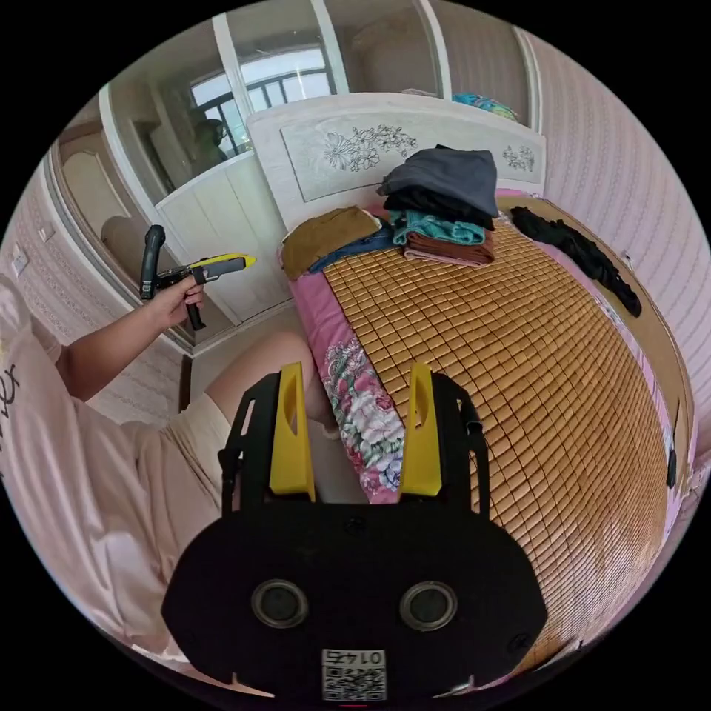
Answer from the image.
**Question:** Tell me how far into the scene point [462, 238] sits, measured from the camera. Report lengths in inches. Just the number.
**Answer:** 20.8

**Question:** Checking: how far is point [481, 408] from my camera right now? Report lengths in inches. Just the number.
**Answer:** 13.8

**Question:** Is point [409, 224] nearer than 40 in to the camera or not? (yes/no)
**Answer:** Yes.

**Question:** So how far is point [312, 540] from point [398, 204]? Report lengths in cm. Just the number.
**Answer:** 76.9

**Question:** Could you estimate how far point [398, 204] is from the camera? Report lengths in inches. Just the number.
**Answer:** 21.6

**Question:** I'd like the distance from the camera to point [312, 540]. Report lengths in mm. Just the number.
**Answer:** 40

